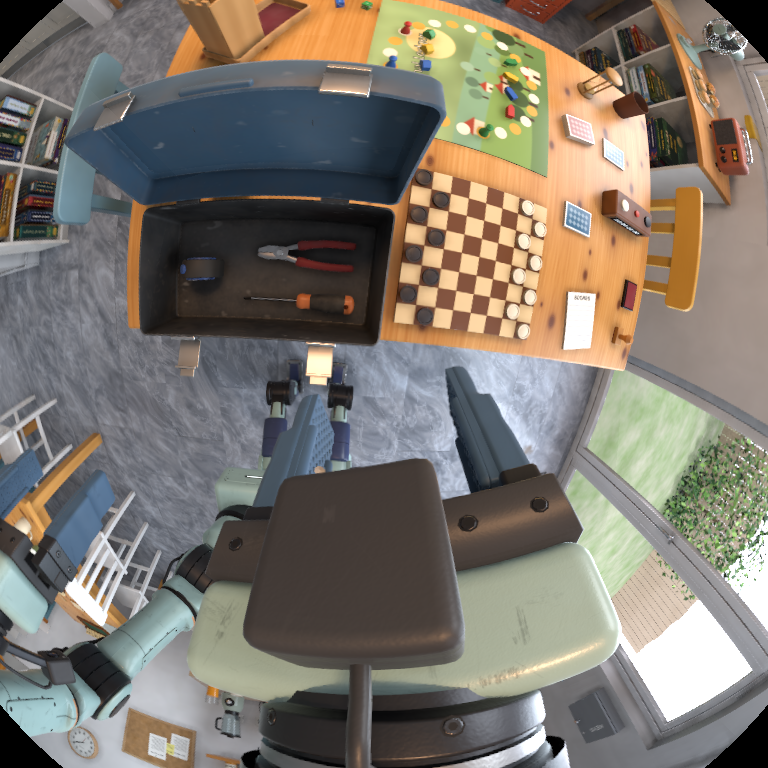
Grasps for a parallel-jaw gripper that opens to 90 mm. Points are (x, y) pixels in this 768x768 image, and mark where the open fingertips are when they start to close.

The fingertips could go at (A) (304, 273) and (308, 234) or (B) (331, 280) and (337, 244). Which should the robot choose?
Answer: A

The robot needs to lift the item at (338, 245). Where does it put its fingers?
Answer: [[303, 273], [309, 233]]

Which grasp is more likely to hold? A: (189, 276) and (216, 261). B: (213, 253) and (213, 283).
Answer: B

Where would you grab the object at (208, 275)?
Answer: [[201, 285], [203, 251]]

